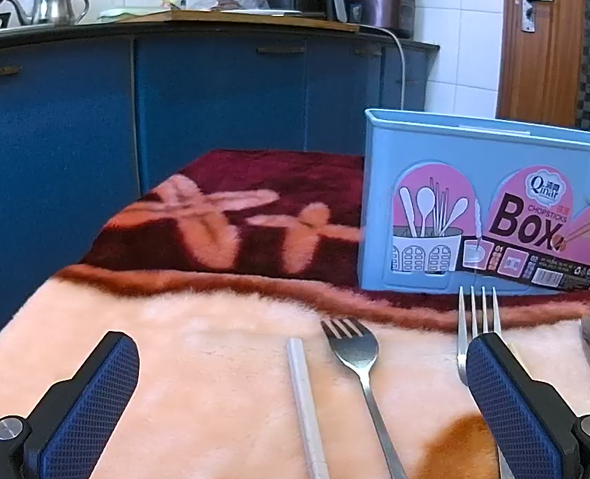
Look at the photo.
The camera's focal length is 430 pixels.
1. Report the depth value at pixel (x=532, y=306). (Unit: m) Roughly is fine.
~0.25 m
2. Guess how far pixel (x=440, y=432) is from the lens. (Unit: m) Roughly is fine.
~0.16 m
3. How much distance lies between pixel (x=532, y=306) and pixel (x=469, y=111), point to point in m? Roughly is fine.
~1.46 m
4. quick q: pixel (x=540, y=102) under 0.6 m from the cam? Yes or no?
No
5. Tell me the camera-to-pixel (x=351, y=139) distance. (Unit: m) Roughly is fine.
~1.24 m
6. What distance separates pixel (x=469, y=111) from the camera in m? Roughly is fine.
~1.50 m
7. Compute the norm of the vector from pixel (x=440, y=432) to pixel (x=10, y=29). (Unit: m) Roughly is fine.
~0.68 m
